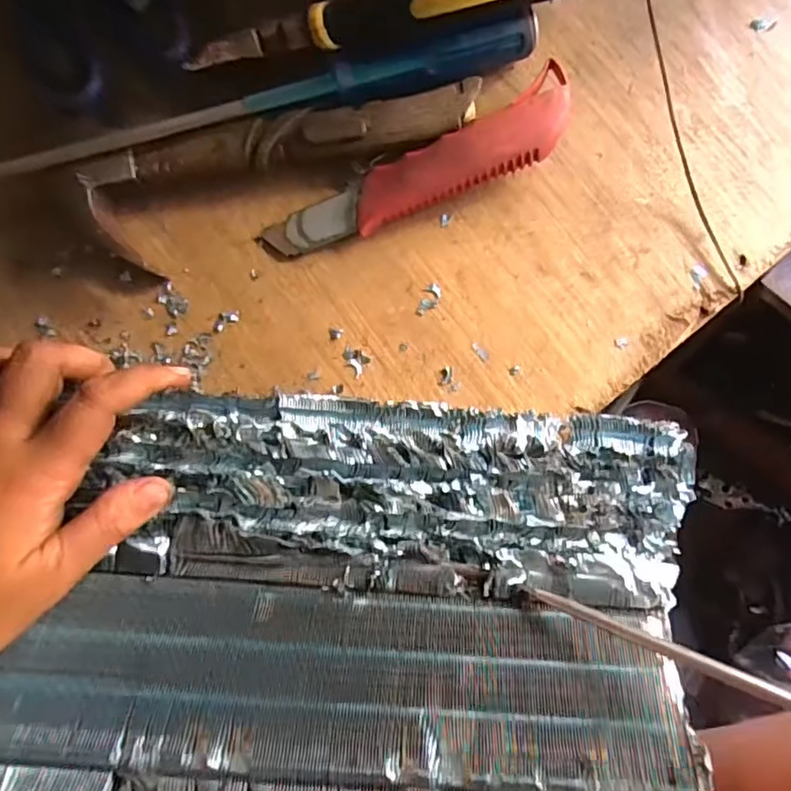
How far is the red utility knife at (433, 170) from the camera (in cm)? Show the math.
Opposite edges: (278, 255), (568, 82)
True size across the line of sight ~ 16.1 cm
Apparent size = sqrt((568 - 278)**2 + (255 - 82)**2) = 338 px
Focal length ~ 580 px
Depth = focal length * true size / apparent size = 580 * 16.1 / 338 = 27.6 cm
